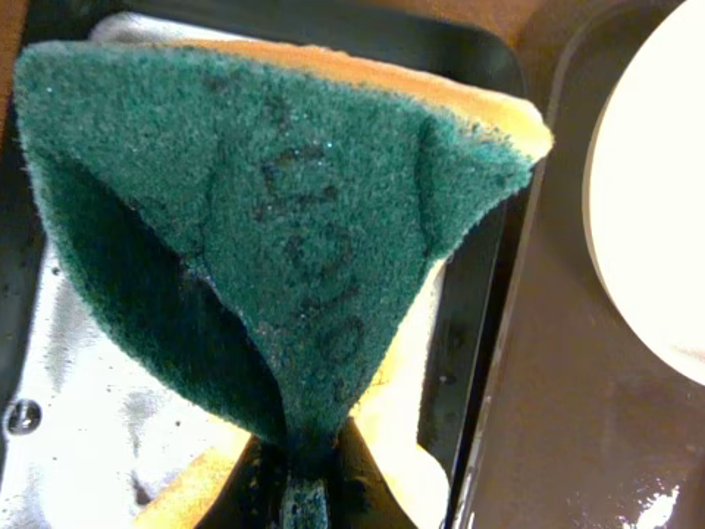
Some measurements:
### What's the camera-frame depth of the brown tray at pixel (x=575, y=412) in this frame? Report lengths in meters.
0.232 m

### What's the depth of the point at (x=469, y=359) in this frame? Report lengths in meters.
0.210 m

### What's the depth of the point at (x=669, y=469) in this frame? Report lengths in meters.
0.237 m

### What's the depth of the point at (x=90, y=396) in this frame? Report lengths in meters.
0.199 m

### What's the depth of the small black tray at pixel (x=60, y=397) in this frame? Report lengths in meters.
0.197 m

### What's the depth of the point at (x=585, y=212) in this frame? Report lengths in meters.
0.213 m

